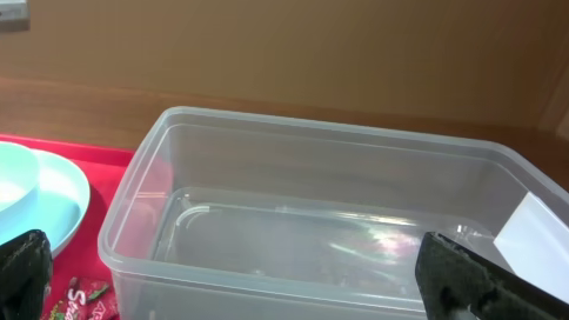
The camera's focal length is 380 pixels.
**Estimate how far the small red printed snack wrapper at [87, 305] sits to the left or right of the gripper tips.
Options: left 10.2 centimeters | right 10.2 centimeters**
left 10.2 centimeters

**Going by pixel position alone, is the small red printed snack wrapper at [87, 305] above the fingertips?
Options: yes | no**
no

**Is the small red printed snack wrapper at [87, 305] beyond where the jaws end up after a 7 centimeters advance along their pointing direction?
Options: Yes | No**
Yes

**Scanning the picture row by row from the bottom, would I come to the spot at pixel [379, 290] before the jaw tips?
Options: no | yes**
yes

